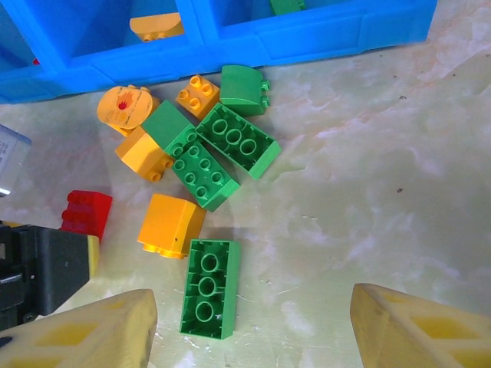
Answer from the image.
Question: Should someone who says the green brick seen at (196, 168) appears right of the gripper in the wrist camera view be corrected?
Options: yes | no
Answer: yes

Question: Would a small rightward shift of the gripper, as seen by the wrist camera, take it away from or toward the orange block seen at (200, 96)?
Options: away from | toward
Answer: away from

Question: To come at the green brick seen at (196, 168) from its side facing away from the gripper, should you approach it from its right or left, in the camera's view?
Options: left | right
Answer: left

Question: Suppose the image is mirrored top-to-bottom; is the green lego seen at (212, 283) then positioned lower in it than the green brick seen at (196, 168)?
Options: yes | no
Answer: no

